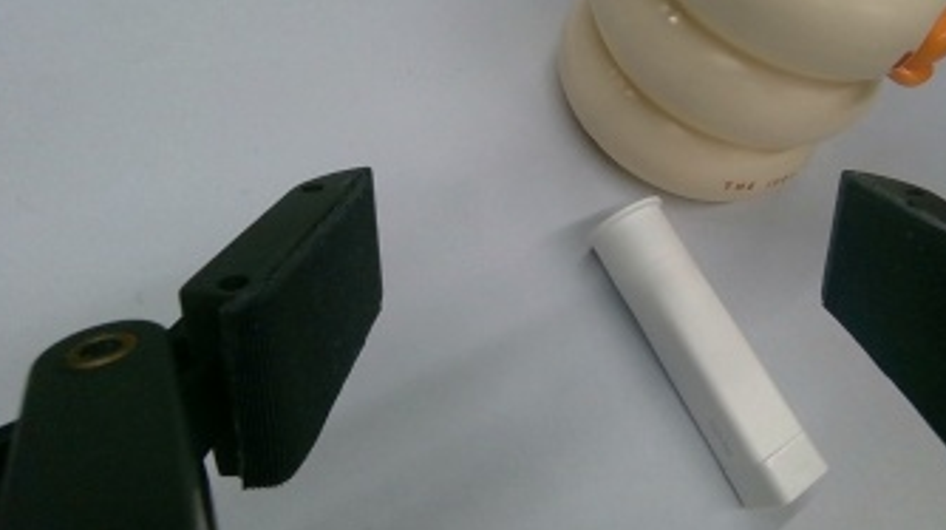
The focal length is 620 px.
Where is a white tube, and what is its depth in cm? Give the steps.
Location: (768, 460)
Edges: (615, 217), (793, 497)
Size in the image = √((793 - 615)² + (497 - 217)²) = 332 px
True size ≈ 8.6 cm
Distance = focal length · true size / size in the image = 620 · 8.6 / 332 = 16.1 cm
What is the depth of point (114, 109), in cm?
17.1
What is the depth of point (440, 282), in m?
0.17
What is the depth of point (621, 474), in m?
0.16
